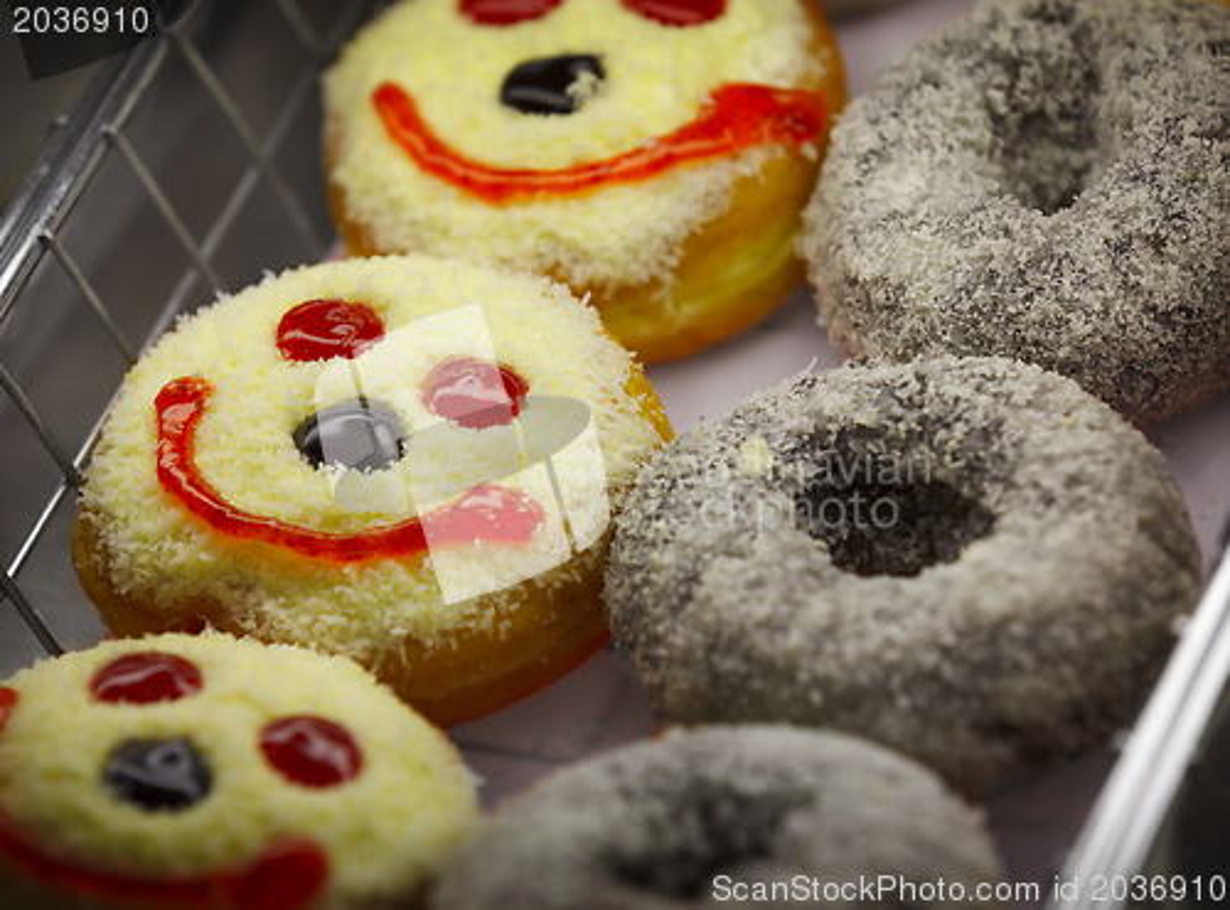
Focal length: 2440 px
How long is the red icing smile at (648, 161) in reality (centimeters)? Around 7.0 centimeters.
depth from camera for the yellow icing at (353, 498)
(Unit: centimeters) Around 35.9 centimeters.
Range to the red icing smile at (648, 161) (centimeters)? Around 40.7 centimeters.
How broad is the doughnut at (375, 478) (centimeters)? Around 8.8 centimeters.
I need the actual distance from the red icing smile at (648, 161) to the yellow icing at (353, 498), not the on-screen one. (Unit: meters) Around 0.086 meters.
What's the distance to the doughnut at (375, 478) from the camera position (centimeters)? Around 36.0 centimeters.
